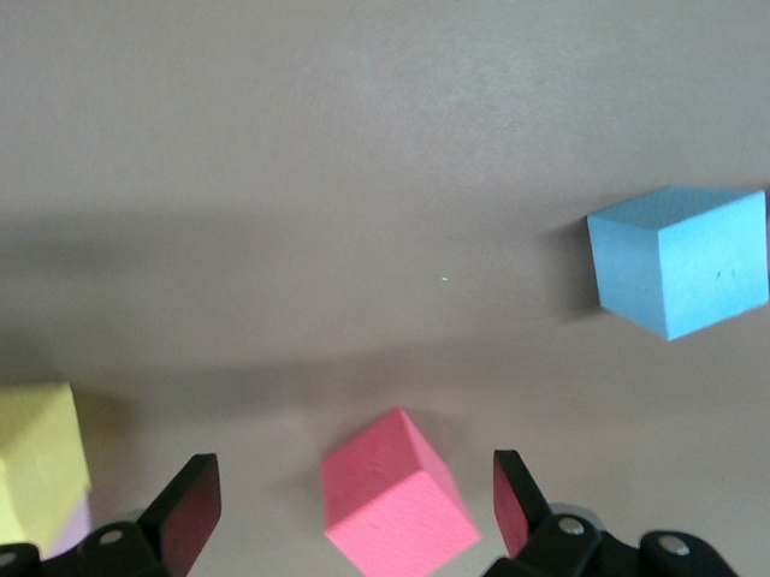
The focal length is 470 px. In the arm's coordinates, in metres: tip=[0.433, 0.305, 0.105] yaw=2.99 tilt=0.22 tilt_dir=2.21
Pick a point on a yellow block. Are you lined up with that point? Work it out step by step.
Yellow block: pixel (43, 469)
Going straight down, the gripper lands at: (337, 345)
Error right in the image: about -0.143 m
Error up in the image: about -0.037 m
Image right, in the arm's axes = (cos(yaw), sin(yaw)) = (cos(2.99), sin(2.99)) = (-0.989, 0.151)
Image up, in the arm's axes = (-sin(yaw), cos(yaw)) = (-0.151, -0.989)
Move = error right * image right + error up * image up = -0.143 * (-0.989, 0.151) + (-0.037) * (-0.151, -0.989) = (0.147, 0.015) m
New position = tip + move = (0.433, 0.305) + (0.147, 0.015) = (0.580, 0.320) m
Distance to move = sqrt(0.147^2 + 0.015^2) = 0.148 m
Lined up (within 0.02 m)? 0.148 >= 0.02, so no
